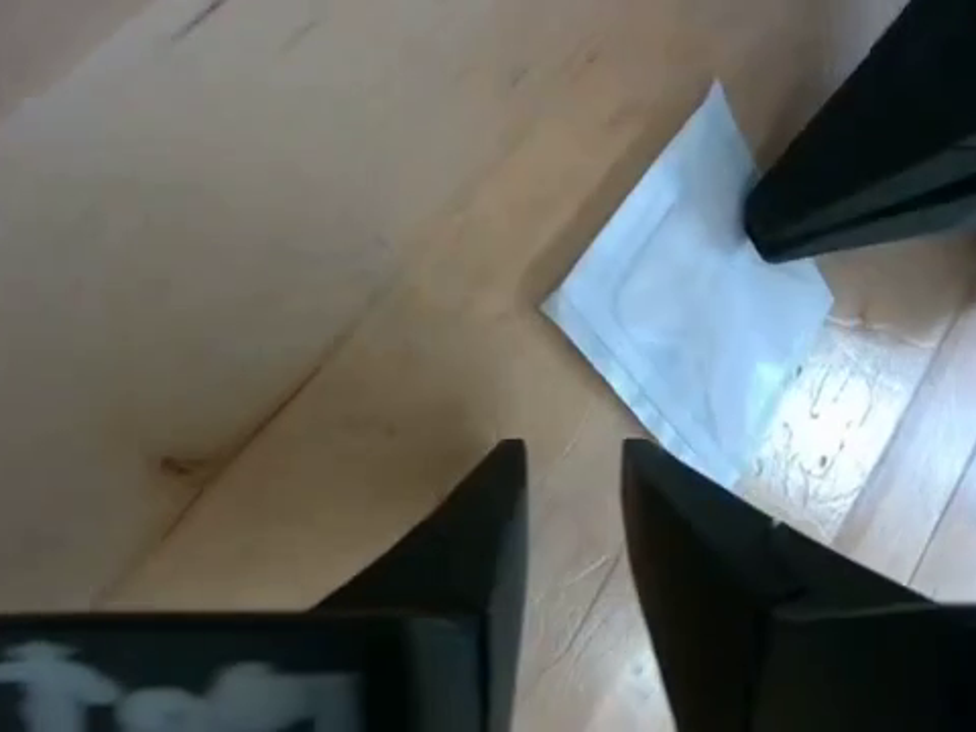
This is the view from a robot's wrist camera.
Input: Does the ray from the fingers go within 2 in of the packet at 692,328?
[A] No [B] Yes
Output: [B]
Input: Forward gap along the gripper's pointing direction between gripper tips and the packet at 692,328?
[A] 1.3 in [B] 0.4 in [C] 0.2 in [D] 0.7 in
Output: [A]
